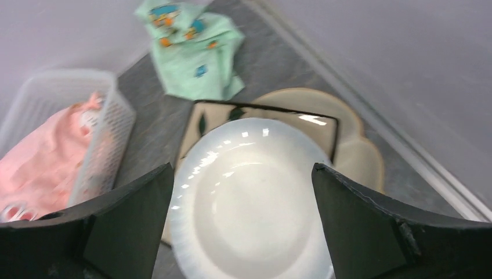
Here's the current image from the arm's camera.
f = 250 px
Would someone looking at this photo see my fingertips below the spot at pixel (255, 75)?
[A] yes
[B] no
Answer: A
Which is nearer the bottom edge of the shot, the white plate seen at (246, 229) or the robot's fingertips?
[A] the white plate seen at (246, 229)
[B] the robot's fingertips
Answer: A
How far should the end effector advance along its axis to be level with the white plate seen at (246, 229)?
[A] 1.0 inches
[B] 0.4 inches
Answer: A
